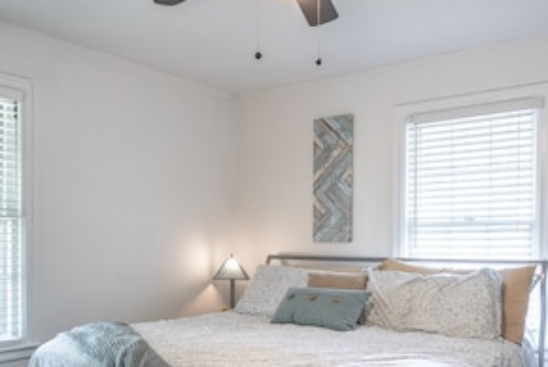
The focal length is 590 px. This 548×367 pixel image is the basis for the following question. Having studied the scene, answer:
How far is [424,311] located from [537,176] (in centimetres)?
114

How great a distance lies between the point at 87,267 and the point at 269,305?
124 cm

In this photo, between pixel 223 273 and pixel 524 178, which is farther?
pixel 223 273

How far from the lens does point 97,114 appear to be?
394cm

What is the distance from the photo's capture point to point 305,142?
15.5 feet

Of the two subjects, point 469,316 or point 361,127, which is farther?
point 361,127

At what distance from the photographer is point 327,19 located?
2879 mm

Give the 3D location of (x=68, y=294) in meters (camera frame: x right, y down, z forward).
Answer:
(-1.33, 0.72, 3.64)

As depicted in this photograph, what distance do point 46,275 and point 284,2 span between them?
2.13 metres

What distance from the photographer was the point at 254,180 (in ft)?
16.4

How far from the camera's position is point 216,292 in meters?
4.86

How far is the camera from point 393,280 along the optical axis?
11.8ft

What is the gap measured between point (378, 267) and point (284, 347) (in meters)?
1.46

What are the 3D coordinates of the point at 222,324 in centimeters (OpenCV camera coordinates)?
(-32, 85, 344)

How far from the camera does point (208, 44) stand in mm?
3849

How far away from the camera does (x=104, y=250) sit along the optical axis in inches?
154

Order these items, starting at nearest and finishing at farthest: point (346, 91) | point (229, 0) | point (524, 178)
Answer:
point (229, 0) → point (524, 178) → point (346, 91)

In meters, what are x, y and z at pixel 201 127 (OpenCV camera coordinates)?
(-0.61, -0.45, 4.82)

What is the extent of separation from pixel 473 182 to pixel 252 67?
1.72 m

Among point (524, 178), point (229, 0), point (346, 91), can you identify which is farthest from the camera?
point (346, 91)

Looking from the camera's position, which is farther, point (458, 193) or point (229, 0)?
point (458, 193)

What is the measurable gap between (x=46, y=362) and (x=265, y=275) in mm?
1747

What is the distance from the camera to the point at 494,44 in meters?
3.96
